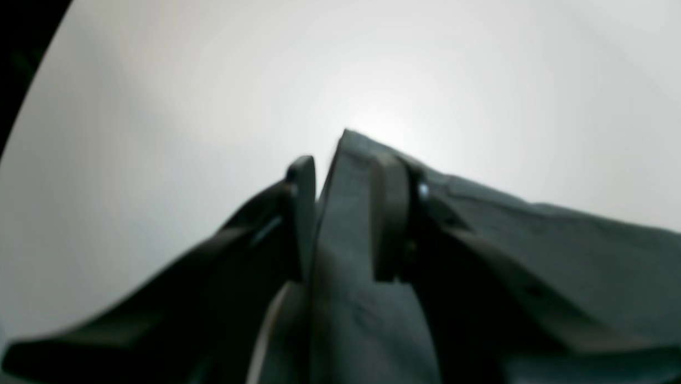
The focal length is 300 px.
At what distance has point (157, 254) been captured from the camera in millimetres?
171

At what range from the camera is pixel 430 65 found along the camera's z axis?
21.6 cm

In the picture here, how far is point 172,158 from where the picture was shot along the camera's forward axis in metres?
0.186

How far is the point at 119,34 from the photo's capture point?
207 millimetres

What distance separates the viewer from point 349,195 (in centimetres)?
18.3

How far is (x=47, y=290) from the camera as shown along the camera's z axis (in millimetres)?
162

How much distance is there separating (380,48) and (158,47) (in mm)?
153

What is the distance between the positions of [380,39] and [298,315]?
0.633 feet

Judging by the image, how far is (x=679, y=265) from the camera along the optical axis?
189 mm

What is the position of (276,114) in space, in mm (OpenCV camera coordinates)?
(-42, -51, 198)

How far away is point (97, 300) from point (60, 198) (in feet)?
0.211

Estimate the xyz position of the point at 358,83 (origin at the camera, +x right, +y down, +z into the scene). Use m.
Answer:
(0.012, -0.075, 0.208)

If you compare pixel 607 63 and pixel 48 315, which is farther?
pixel 607 63

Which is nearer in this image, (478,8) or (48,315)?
(48,315)

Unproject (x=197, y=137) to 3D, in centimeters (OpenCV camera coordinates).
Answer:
(-8.9, -3.4, 19.0)

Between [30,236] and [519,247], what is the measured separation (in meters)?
0.285

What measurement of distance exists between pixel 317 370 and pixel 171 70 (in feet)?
0.676

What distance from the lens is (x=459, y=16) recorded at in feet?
0.753

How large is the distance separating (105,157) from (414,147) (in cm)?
19.1

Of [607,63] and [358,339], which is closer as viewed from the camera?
[358,339]

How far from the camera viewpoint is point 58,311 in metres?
0.160
